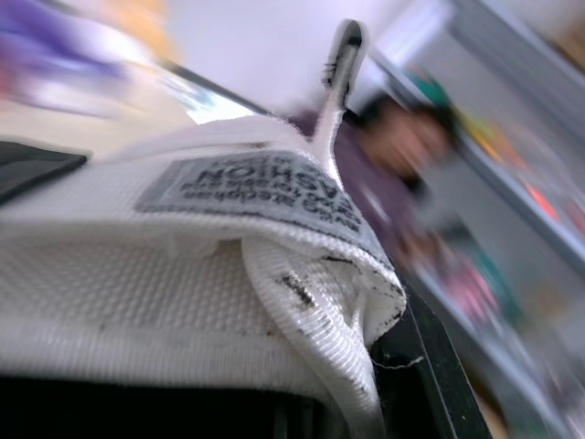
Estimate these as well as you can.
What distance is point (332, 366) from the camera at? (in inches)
around 2.1 in
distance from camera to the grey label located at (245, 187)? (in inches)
around 2.4 in
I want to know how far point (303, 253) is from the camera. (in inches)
around 2.2 in
